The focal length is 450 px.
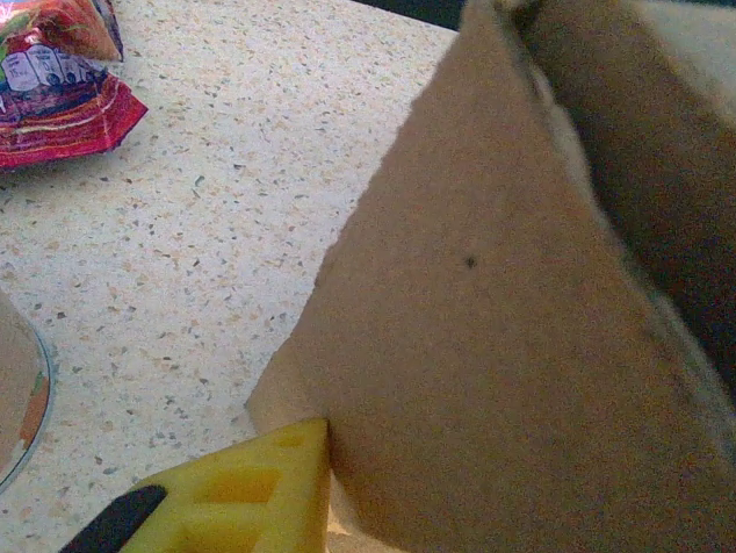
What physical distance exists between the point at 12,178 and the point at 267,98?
0.376 feet

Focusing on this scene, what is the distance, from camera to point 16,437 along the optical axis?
0.11m

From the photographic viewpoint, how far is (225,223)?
18.0 cm

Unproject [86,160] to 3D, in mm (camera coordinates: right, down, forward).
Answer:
(-110, -45, 175)

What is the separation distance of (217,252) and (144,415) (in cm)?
6.4

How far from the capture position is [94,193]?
169mm

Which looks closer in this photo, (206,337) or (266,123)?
(206,337)

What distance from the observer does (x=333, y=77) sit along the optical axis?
25.1 cm

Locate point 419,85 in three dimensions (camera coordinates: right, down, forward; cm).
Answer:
(3.1, -11.6, 27.3)

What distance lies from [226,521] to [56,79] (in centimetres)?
15.5

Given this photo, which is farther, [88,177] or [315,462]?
[88,177]

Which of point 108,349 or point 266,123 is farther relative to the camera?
point 266,123

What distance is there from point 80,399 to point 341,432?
95 millimetres

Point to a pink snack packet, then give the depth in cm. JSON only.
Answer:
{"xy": [53, 79], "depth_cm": 14.5}

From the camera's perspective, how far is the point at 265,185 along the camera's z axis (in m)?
0.20

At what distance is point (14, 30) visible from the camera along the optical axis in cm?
14.7

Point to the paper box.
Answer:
(495,346)

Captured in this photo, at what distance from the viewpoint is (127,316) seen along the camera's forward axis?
0.491 ft

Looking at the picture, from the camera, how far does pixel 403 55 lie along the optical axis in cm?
28.5
